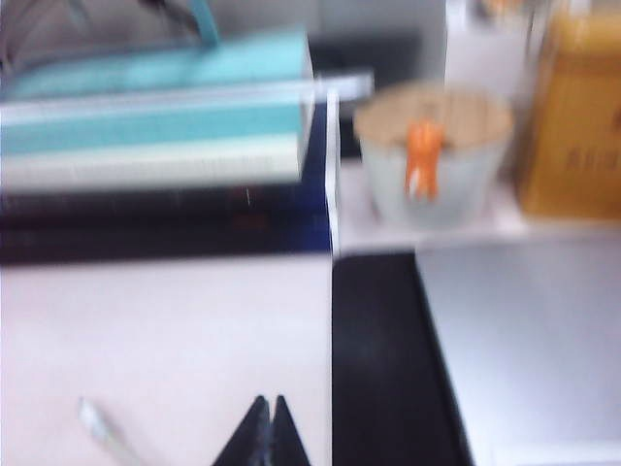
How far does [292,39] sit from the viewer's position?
16.40 inches

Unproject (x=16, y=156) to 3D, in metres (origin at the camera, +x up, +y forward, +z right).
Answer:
(0.053, 0.317, -0.215)

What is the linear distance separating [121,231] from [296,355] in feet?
0.52

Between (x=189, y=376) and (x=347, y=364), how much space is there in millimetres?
86

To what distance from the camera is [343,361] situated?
23.8 centimetres

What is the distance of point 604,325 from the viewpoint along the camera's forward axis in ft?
0.70

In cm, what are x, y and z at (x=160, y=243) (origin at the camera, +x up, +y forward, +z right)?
(-0.8, 31.3, -11.0)

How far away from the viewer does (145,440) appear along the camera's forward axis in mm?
214

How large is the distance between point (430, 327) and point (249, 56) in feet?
0.90

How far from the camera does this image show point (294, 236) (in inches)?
12.01

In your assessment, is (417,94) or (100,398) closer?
(100,398)

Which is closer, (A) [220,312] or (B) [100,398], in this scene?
(B) [100,398]

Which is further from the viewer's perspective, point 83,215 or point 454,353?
point 83,215

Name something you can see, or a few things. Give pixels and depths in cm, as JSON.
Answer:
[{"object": "black mat", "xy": [383, 360], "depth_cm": 23.5}, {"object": "blurred white plug", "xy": [93, 420], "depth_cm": 22.4}]

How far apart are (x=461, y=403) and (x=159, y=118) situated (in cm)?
25.4

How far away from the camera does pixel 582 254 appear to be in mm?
255

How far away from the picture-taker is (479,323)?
0.22m

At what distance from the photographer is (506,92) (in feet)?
1.09
